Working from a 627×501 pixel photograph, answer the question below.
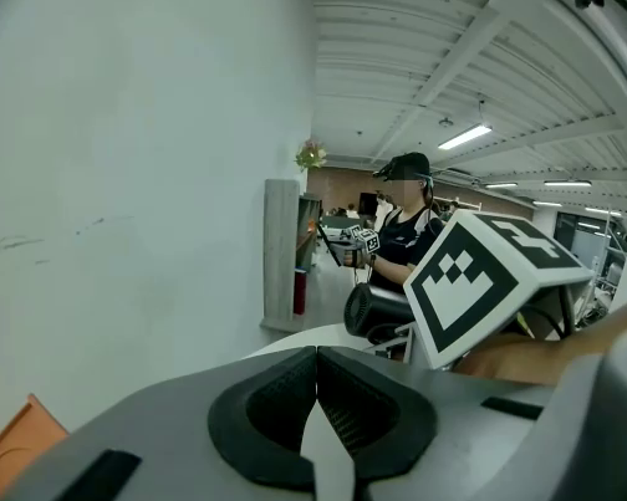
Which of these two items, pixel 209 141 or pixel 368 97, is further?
pixel 368 97

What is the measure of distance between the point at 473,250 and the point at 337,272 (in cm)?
135.6

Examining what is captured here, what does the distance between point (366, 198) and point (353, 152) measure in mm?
1325

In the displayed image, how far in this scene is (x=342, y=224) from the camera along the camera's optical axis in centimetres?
326.9

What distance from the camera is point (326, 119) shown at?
305.2 cm

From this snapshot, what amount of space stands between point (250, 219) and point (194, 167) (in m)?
0.288

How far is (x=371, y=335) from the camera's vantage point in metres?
0.213

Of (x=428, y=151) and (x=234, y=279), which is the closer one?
(x=234, y=279)

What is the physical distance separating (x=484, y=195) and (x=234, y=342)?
252.77 inches

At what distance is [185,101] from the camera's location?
0.241 metres

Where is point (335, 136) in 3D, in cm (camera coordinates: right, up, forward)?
(46.9, 250.6, 373.1)

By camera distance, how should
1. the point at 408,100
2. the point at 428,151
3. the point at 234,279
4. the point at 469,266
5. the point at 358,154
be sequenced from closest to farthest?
the point at 469,266, the point at 234,279, the point at 408,100, the point at 428,151, the point at 358,154

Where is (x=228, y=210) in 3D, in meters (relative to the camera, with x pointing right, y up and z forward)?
(-0.219, 0.103, 0.455)

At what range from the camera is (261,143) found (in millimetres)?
585

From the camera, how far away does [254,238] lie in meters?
0.629

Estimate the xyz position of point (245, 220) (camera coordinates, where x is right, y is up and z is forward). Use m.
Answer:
(-0.209, 0.093, 0.558)

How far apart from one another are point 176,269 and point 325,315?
728 mm

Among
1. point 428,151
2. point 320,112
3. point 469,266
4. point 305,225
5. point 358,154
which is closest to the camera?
point 469,266

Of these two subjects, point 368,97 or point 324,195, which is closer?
point 368,97

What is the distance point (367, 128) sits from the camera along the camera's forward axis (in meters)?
3.157

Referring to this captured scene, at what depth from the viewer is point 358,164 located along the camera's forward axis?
15.213 ft

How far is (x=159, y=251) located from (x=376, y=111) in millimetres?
3395

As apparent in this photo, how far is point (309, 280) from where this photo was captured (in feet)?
4.123
